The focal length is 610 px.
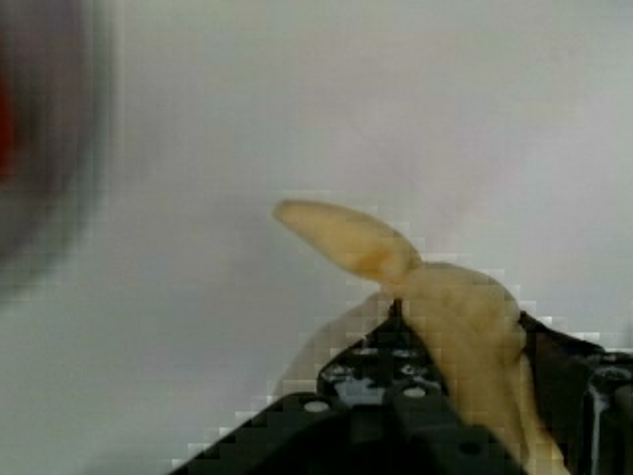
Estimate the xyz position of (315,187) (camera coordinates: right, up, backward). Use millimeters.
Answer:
(0, 22, -261)

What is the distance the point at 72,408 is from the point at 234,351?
73 millimetres

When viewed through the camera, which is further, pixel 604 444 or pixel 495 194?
pixel 495 194

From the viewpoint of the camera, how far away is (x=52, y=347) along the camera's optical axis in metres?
0.268

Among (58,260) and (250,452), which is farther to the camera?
(58,260)

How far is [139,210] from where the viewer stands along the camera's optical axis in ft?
0.869

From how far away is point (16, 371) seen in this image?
0.270 m

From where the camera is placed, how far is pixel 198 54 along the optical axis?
26.2 cm

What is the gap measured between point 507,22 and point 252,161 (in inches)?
4.84

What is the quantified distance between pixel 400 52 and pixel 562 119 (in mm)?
74

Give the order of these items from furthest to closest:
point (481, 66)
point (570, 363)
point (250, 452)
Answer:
1. point (481, 66)
2. point (570, 363)
3. point (250, 452)

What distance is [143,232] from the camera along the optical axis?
0.265 m

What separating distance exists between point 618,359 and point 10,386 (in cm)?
24.4

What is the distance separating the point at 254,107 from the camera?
261 millimetres

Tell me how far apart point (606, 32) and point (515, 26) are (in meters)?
0.039

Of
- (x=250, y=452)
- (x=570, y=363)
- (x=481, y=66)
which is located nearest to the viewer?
(x=250, y=452)

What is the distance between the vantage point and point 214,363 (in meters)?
0.264

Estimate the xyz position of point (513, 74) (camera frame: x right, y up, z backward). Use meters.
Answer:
(0.083, 0.069, -0.255)

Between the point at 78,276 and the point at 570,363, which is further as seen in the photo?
the point at 78,276

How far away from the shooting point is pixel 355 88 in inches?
10.17

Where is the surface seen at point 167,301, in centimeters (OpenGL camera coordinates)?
(-6.4, -2.7, -26.5)

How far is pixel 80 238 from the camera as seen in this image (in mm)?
267
